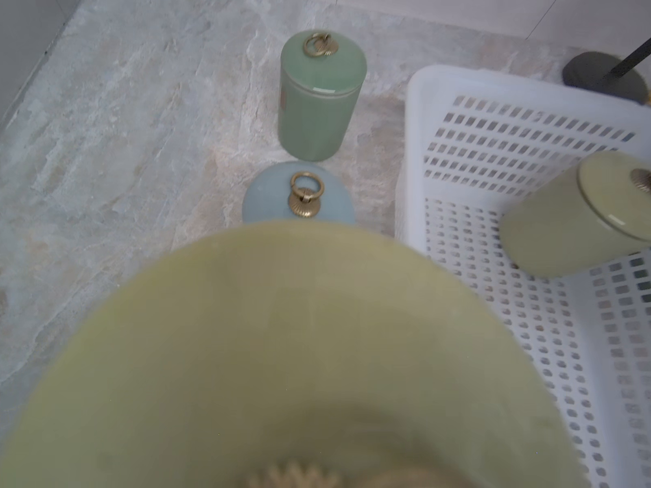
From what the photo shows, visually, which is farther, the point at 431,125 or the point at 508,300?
the point at 508,300

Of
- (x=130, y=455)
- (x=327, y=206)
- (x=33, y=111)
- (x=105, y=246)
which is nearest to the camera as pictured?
(x=130, y=455)

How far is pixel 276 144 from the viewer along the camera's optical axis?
1.024 ft

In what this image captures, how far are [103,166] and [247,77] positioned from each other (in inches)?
7.78

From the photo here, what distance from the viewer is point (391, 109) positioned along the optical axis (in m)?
0.37

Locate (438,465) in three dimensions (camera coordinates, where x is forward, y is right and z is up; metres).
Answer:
(0.074, 0.029, -0.054)

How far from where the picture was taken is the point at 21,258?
0.21 meters

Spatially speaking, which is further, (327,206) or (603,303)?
(603,303)

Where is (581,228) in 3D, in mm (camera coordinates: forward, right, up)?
(234, 193, 11)

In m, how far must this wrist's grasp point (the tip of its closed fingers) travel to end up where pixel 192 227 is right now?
0.21

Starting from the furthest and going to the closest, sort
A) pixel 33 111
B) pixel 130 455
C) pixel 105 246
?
pixel 33 111 → pixel 105 246 → pixel 130 455

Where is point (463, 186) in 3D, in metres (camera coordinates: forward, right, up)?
(0.296, 0.136, 0.054)

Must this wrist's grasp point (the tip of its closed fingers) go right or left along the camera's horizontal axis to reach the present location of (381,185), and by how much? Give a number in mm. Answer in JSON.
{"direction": "right", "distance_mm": 72}

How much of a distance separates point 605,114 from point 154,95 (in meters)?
0.44

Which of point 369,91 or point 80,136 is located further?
point 369,91

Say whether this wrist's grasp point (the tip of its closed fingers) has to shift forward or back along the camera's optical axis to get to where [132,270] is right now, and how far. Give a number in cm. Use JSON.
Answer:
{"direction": "forward", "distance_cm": 13.3}

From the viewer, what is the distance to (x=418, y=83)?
0.22 metres

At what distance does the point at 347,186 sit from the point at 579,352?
0.874 ft

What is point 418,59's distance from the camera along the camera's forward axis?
0.42 meters

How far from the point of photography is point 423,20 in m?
0.46

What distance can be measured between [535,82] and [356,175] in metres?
0.16

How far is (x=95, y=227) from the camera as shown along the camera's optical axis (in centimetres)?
23.3

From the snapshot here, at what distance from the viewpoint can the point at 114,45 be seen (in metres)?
0.32

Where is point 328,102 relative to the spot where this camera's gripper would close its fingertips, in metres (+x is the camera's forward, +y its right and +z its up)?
(0.156, 0.012, 0.171)

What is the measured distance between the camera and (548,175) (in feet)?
0.97

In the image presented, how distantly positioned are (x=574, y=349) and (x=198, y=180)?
1.309 ft

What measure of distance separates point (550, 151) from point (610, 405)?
21.6 cm
